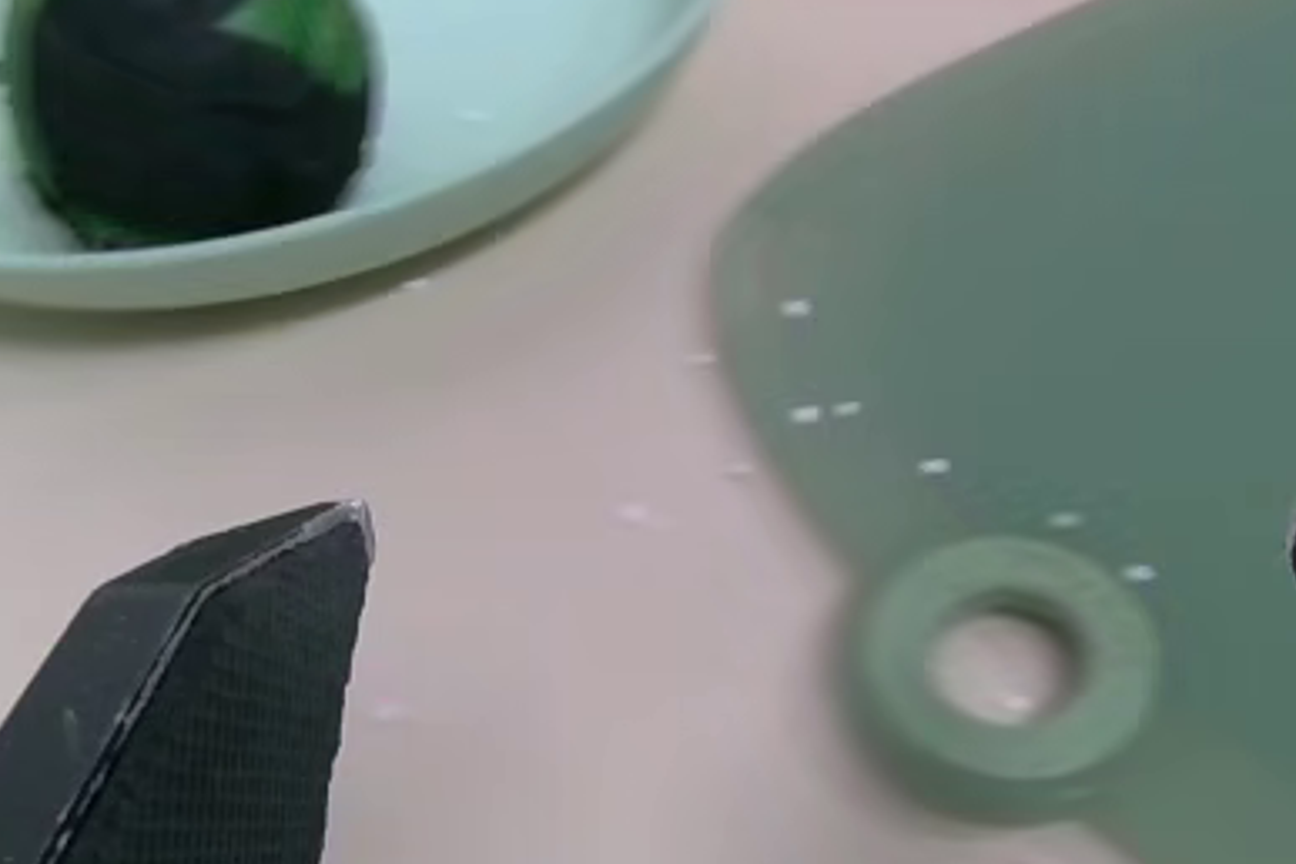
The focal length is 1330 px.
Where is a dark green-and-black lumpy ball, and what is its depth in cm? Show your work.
Position in the image: (185, 51)
Edges: (8, 90), (364, 26)
Span in the image = √((364 - 8)² + (90 - 26)²) = 362 px
Actual span ≈ 5.9 cm
Distance = focal length · actual span / span in the image = 1330 · 5.9 / 362 = 21.7 cm
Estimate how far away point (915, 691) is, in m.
0.16
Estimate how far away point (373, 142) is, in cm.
23.3
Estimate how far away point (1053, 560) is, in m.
0.17
